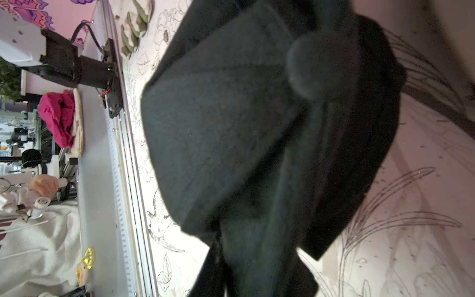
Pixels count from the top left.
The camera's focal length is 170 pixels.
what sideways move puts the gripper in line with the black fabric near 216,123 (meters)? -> left by 0.006 metres
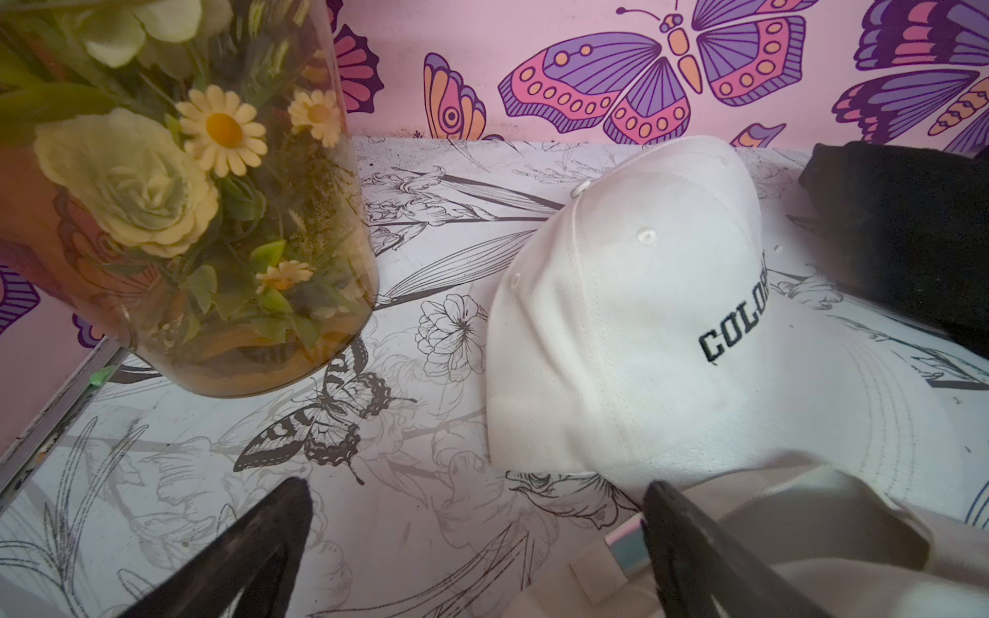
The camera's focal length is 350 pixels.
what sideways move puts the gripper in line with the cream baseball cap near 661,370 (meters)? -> right by 0.081 metres
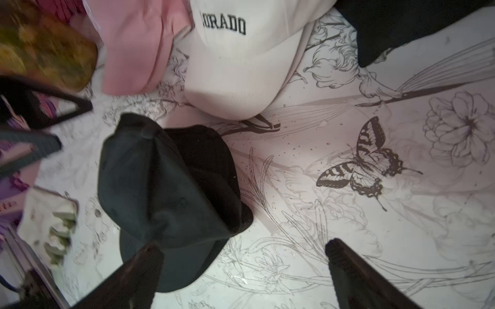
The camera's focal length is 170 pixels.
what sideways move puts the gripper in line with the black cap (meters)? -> left by 0.064 metres
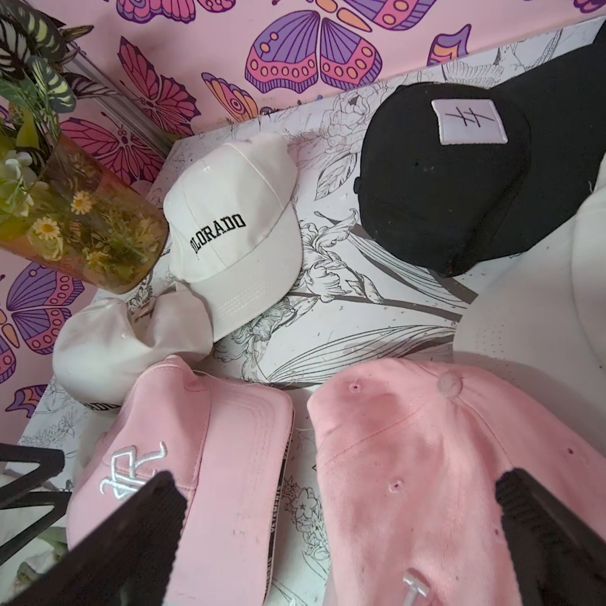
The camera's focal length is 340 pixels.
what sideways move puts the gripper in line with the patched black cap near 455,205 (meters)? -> right by 0.080 metres
